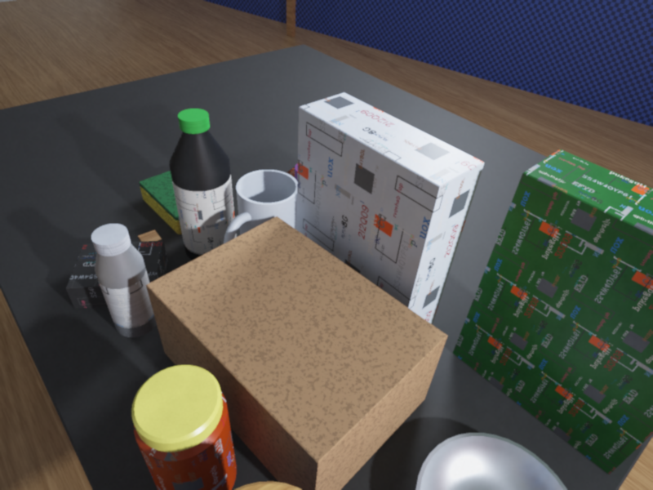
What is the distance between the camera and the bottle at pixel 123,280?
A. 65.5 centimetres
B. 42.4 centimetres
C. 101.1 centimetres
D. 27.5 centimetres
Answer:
B.
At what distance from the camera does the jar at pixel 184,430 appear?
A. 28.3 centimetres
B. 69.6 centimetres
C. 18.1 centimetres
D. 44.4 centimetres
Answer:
A.
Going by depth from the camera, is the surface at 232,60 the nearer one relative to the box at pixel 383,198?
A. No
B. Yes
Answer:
A.
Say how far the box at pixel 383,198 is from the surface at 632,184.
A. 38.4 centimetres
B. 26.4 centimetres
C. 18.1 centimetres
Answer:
C.
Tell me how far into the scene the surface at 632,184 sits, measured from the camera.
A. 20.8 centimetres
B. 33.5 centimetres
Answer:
B.
